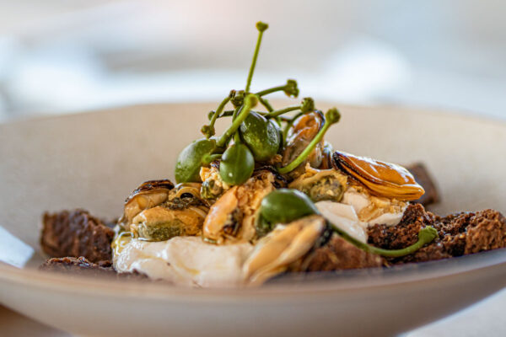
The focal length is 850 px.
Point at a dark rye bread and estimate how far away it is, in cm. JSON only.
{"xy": [87, 268], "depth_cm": 30.9}
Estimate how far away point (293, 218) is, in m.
0.277
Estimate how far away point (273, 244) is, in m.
0.273
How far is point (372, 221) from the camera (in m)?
0.313
